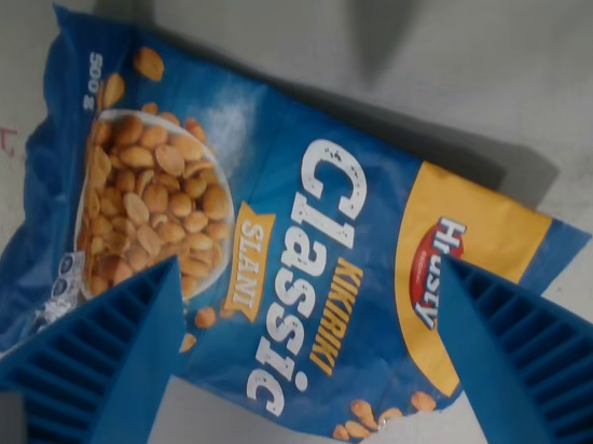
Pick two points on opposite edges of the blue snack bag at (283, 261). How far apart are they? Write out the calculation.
Physical size ≈ 13.7 cm
Edge pixels: (244, 405), (325, 114)
Size in pixels = √((325 − 244)² + (405 − 114)²) = 302 px
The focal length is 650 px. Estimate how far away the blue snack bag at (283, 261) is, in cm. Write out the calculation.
Distance = focal length × physical size ÷ size in pixels = 650 × 13.7 ÷ 302 = 29.5 cm
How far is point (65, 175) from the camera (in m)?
0.240
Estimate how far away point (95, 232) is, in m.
0.280
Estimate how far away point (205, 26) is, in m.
0.257
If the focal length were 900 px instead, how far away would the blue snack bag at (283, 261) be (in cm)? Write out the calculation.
Distance = focal length × physical size ÷ size in pixels = 900 × 13.7 ÷ 302 = 40.8 cm
